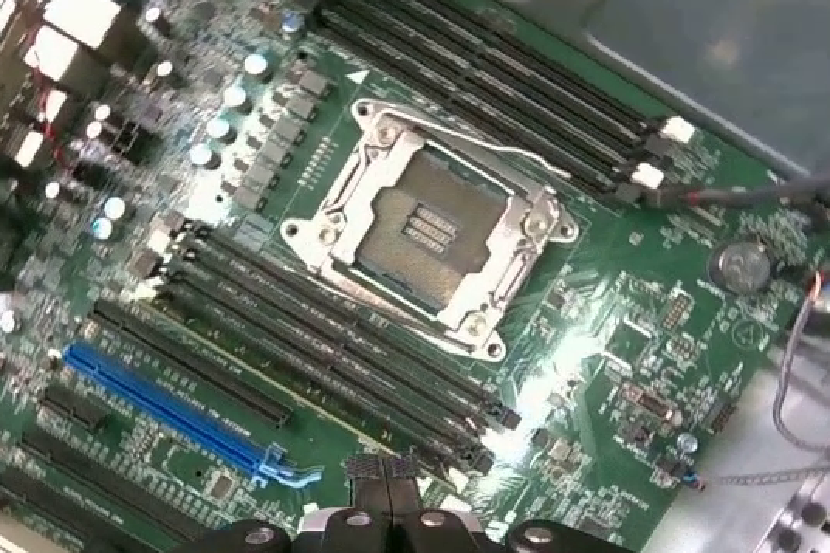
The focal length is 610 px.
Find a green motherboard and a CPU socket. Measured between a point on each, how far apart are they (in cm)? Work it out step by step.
Green motherboard: pixel (626, 363), depth ≈ 24.7 cm
CPU socket: pixel (429, 228), depth ≈ 24.5 cm
Difference in the image plane ≈ 9.7 cm
Depth difference = 24.7 − 24.5 = 0.2 cm
Straight-line distance = √(difference in the image plane² + depth difference²) = √(9.7² + 0.2²) = 9.7 cm
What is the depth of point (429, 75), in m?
0.24
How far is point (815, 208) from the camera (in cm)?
23.7
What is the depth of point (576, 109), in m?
0.24
